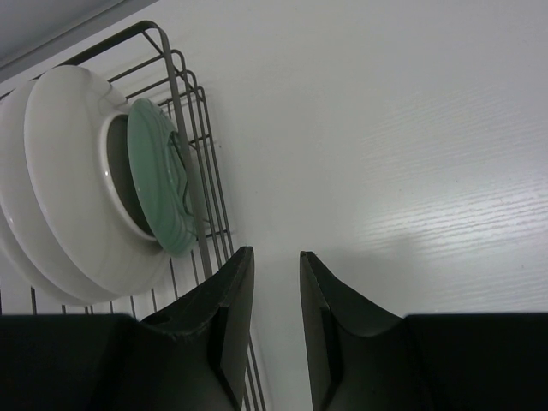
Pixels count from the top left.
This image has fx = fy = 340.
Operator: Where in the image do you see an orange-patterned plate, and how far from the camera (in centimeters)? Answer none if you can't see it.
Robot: none
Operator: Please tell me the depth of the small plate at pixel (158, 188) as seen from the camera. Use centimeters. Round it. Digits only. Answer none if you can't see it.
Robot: 27
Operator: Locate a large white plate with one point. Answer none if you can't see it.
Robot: (68, 171)
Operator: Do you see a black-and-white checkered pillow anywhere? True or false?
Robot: false
